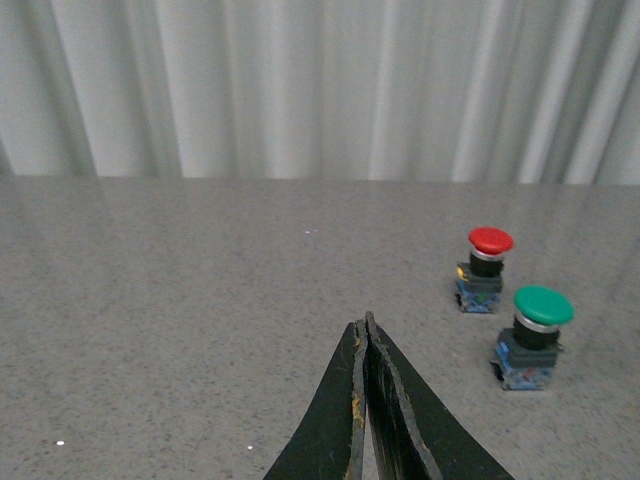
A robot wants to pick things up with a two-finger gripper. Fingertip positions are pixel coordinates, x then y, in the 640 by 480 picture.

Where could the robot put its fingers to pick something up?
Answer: [[456, 268], [513, 262]]

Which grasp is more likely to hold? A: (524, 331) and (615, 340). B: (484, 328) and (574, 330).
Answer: B

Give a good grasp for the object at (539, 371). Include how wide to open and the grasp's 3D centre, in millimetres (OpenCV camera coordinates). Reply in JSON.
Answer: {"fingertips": [[490, 318], [578, 351]], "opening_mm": 60, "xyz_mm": [155, 64, 289]}

